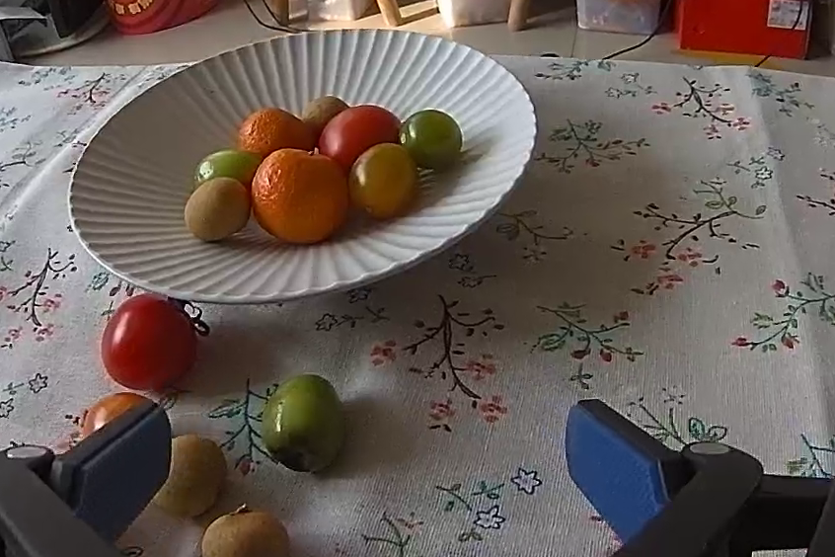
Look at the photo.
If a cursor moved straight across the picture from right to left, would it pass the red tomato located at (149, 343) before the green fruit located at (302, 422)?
No.
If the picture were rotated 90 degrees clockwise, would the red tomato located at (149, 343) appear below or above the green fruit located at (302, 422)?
Above.
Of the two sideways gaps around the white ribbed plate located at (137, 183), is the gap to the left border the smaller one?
Yes.
